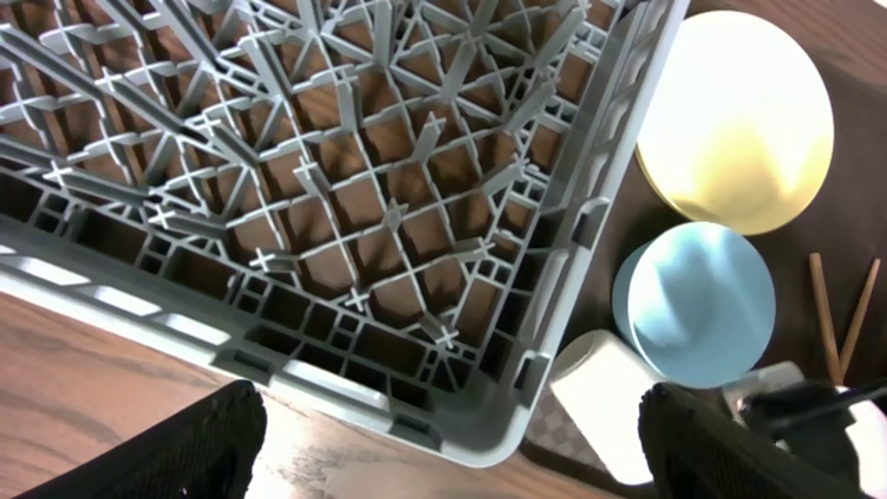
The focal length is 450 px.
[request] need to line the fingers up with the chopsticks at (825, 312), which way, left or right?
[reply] Right for the chopsticks at (825, 312).
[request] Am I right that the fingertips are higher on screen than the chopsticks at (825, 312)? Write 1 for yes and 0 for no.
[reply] 0.
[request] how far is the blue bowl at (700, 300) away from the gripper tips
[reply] 34.4 centimeters from the fingertips.
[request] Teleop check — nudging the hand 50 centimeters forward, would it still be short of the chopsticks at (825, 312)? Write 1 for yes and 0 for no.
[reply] 0
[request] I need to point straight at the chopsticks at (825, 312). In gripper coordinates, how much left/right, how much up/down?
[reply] Shift 32.7 centimeters right and 14.6 centimeters down.
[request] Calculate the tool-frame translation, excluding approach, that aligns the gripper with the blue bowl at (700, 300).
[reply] It's 20.9 centimeters right and 12.6 centimeters down in the gripper's frame.
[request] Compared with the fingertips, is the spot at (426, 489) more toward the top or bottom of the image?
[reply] The spot at (426, 489) is nearer the bottom of the image than the fingertips.
